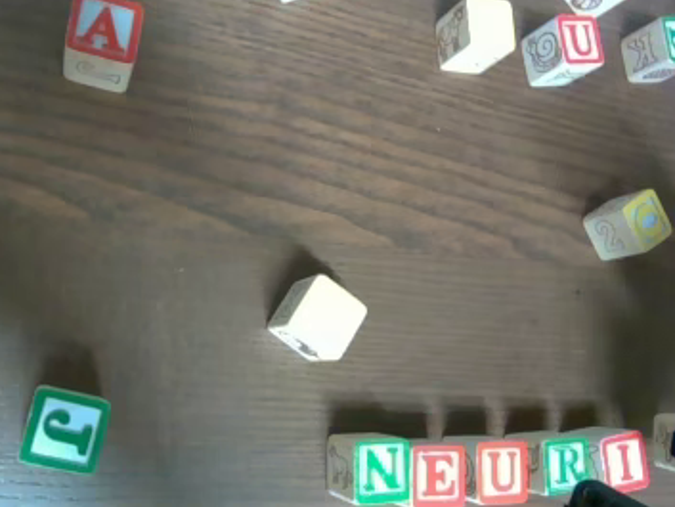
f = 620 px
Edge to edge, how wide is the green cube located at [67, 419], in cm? 3.0 cm
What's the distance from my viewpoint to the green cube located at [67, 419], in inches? 9.8 in
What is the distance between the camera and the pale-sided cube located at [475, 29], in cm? 33.4 cm
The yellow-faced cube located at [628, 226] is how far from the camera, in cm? 35.7 cm
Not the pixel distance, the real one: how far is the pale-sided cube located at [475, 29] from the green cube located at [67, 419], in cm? 28.7 cm
